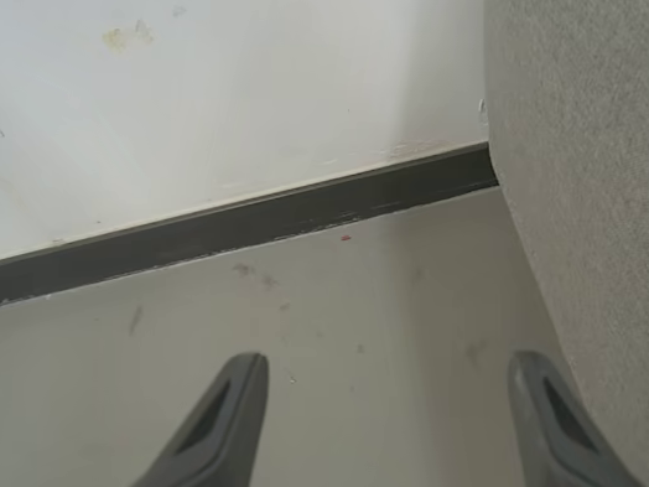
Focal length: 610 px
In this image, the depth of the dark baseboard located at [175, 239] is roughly 62.6 cm.
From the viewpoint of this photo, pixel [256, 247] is 63.3 cm away.
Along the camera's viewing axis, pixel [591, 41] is 21.3 cm out.
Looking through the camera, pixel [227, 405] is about 9.5 cm away.
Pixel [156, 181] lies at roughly 58.4 cm from the camera.
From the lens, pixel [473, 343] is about 48.3 cm away.
